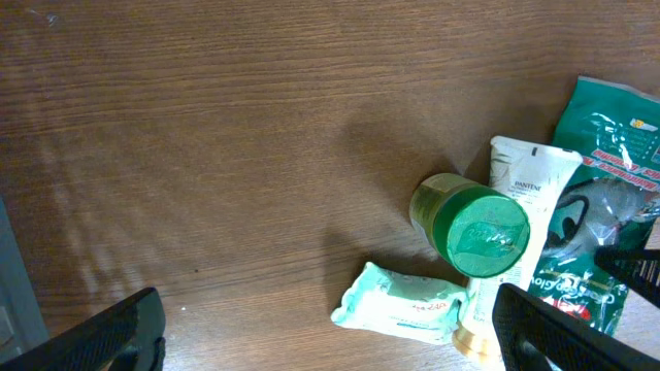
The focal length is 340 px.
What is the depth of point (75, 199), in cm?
29.0
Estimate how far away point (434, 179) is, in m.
0.306
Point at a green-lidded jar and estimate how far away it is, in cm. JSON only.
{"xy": [470, 222], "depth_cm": 24.0}
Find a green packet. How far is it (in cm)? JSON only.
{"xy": [402, 305], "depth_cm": 30.1}
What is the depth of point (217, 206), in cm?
30.4
